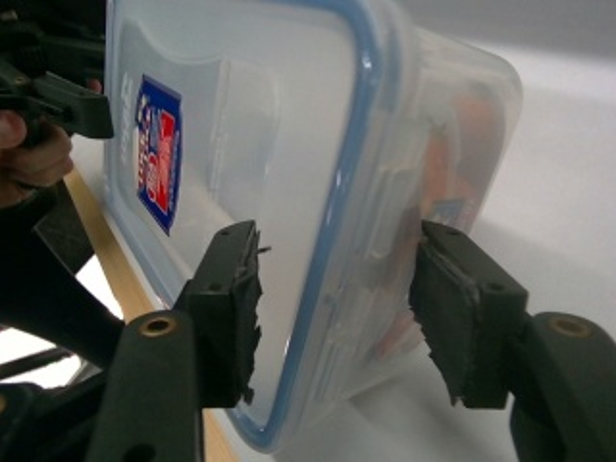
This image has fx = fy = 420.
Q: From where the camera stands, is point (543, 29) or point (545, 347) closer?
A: It looks like point (545, 347) is nearer.
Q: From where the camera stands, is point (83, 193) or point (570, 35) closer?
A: It looks like point (570, 35) is nearer.
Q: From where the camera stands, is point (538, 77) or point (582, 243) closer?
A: It looks like point (582, 243) is nearer.
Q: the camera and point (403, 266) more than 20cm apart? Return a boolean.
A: False
